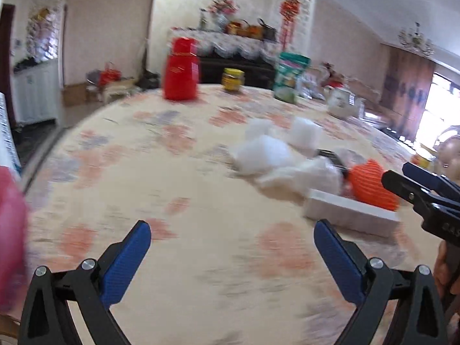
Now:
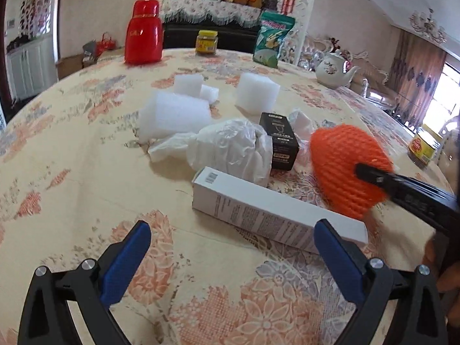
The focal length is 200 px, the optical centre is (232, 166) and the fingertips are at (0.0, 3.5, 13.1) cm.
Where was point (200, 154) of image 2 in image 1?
[304, 181]
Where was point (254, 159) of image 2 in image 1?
[335, 182]
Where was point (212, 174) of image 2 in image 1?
[319, 193]
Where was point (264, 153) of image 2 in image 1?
[338, 178]
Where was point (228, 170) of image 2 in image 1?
[323, 190]
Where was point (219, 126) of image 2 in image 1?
[313, 162]
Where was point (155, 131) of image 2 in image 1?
[264, 166]
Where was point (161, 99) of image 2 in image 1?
[264, 142]
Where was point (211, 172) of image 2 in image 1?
[318, 192]
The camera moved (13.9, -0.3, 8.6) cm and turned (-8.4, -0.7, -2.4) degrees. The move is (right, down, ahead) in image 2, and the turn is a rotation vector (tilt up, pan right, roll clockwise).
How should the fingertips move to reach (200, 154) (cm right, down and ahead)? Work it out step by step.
In image 1: (304, 181)
Lens distortion: small
Corrected for the turn = (304, 181) rotated by (8.4, 0.7, 2.4) degrees = (307, 155)
Parallax in x = 307 - 200 = 107 px
Pixels from centre = 307 - 232 = 75 px
Depth = (focal length * move right - pixels from centre * move ahead) / parallax = (200 * 13.9 - 75 * 8.6) / 107 = (2780 - 645) / 107 = 2135 / 107 = 20.0 cm
Right of the camera = (x - centre x) * depth / focal length = (200 - 232) * 20.0 / 200 = -3.2 cm
Down from the camera = (y - centre y) * depth / focal length = (154 - 166) * 20.0 / 200 = -1.2 cm
Offset = (right, down, depth) - fingertips = (-3.2, -1.2, 20.0) - (0.0, 3.5, 13.1) = (-3.2, -4.7, 6.9) cm
Between the fingers? no
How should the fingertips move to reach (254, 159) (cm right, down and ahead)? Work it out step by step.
In image 1: (335, 182)
Lens distortion: too large to triangulate
Estimated depth ≈ 19.0 cm
Right of the camera = (x - centre x) * depth / focal length = (254 - 232) * 19.0 / 200 = 2.1 cm
Down from the camera = (y - centre y) * depth / focal length = (159 - 166) * 19.0 / 200 = -0.7 cm
Offset = (right, down, depth) - fingertips = (2.1, -0.7, 19.0) - (0.0, 3.5, 13.1) = (2.1, -4.2, 5.9) cm
Between the fingers? no
